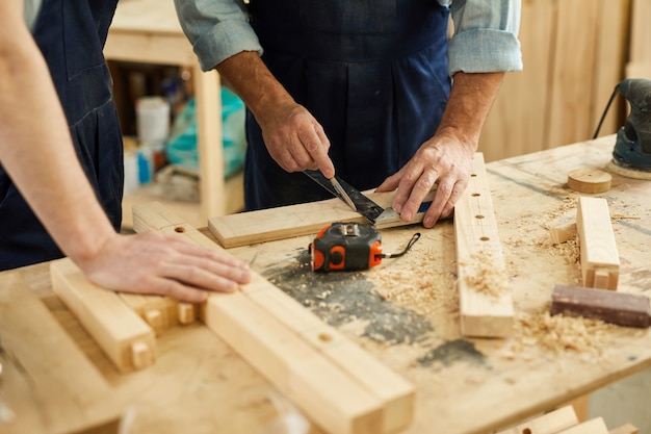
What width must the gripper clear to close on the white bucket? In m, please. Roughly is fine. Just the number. 0.1
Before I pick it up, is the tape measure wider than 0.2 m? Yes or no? No
